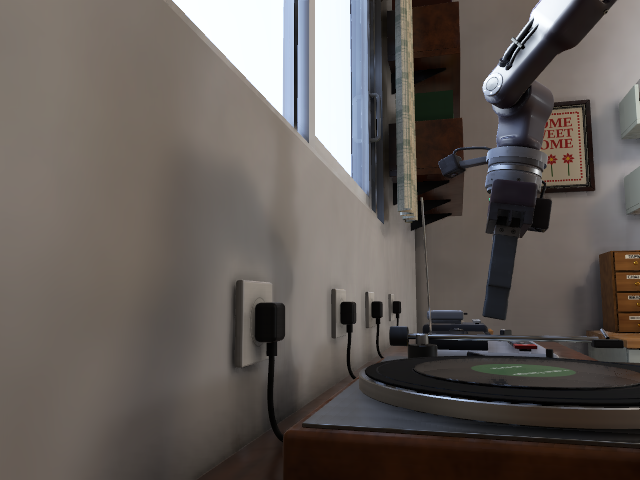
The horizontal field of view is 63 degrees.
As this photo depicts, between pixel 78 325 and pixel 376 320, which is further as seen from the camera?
pixel 376 320

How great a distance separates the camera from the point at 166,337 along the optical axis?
15.45 inches

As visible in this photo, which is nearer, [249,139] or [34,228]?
[34,228]

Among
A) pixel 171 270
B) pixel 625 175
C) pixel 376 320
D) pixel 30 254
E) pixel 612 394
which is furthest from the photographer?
pixel 625 175

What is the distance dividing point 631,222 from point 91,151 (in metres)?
2.727

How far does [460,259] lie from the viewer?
2.689 meters

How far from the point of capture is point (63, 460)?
0.288 metres

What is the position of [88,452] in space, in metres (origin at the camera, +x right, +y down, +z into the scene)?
(-0.135, 0.124, 0.307)

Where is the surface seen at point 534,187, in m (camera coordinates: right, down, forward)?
(0.236, -0.058, 0.579)

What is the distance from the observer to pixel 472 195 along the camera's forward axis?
270.9cm

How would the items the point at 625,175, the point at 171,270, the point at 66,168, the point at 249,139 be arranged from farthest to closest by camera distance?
the point at 625,175
the point at 249,139
the point at 171,270
the point at 66,168

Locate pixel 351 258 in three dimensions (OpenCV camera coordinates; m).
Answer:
(0.065, 0.038, 1.088)

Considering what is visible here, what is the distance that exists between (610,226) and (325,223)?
2.155 meters

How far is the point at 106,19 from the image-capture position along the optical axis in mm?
335

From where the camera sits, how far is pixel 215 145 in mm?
483

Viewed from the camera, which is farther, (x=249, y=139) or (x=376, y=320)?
(x=376, y=320)

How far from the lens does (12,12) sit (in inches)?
10.35

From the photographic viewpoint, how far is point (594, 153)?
101.70 inches

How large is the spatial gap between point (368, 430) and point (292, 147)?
0.473 metres

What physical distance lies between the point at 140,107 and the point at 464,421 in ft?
0.984

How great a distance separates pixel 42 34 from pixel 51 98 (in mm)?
33

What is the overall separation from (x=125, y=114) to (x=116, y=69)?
0.094 ft

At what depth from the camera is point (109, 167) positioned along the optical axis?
333mm
